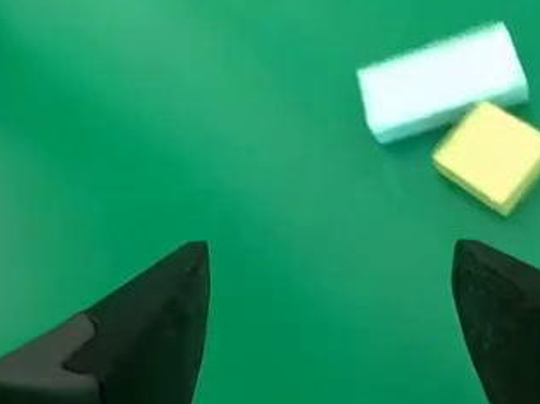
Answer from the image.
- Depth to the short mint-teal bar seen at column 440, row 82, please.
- about 8.5 inches
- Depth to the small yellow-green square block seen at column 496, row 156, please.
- about 7.9 inches
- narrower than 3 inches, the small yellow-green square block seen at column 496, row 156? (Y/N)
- Y
